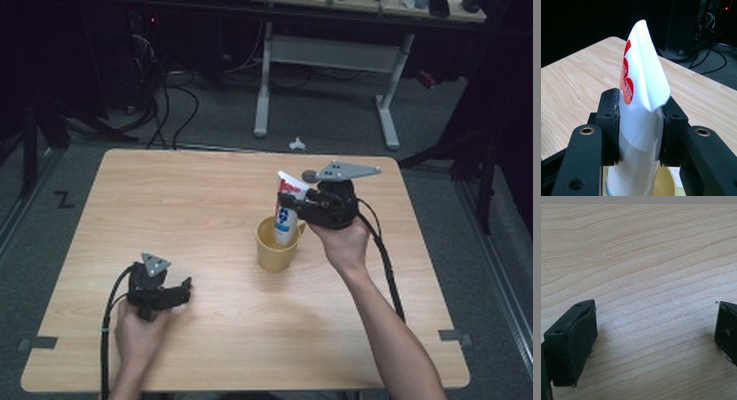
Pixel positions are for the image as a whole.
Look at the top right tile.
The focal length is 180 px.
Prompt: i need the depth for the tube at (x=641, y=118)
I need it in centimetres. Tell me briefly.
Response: The tube at (x=641, y=118) lies at roughly 7.0 centimetres from the camera.

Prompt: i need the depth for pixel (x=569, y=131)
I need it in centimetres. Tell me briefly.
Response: Pixel (x=569, y=131) lies at roughly 33.5 centimetres from the camera.

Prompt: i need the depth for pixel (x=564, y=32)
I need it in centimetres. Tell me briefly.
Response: Pixel (x=564, y=32) lies at roughly 78.8 centimetres from the camera.

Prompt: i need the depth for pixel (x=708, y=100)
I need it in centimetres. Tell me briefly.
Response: Pixel (x=708, y=100) lies at roughly 39.5 centimetres from the camera.

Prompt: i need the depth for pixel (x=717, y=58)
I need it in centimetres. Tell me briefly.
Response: Pixel (x=717, y=58) lies at roughly 165.4 centimetres from the camera.

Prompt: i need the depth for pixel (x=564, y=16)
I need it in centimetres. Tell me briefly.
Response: Pixel (x=564, y=16) lies at roughly 76.2 centimetres from the camera.

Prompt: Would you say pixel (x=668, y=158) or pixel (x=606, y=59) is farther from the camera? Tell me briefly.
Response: Of the pair pixel (x=668, y=158) and pixel (x=606, y=59), the one farther out is pixel (x=606, y=59).

